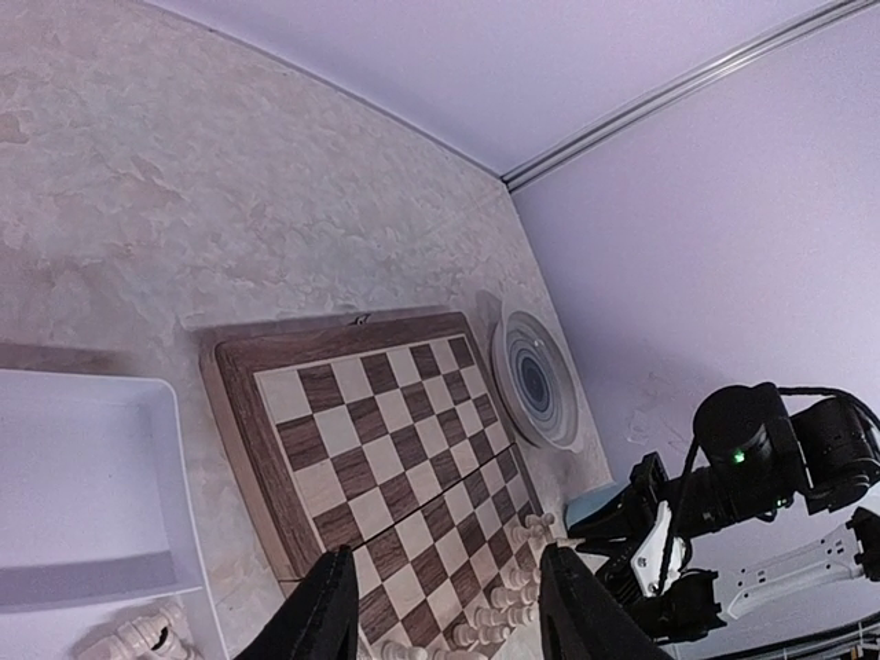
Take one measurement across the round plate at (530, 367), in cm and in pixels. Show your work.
Real span ≈ 17.7 cm
Edge pixels: (512, 314), (556, 448)
Span in pixels = √((556 − 512)² + (448 − 314)²) = 141 px
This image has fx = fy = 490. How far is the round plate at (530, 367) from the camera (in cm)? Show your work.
Distance from the camera = focal length × real span / span in pixels = 490 × 17.7 / 141 = 61.5 cm
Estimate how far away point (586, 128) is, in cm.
82.7
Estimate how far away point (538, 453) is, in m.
0.57
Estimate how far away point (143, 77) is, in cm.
30.0
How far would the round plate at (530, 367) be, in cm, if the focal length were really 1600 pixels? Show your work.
Distance from the camera = focal length × real span / span in pixels = 1600 × 17.7 / 141 = 200.9 cm
